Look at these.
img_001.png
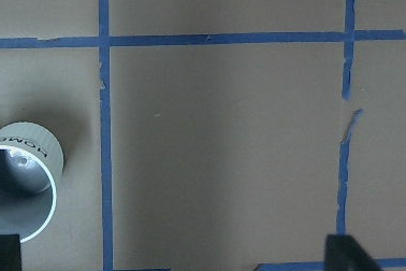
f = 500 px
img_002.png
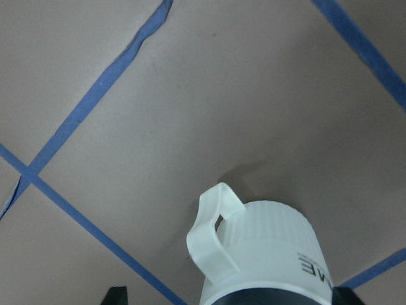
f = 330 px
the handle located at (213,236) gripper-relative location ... left by 0.006 meters, then up by 0.025 meters, then forward by 0.014 meters
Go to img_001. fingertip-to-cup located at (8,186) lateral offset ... left by 0.136 meters
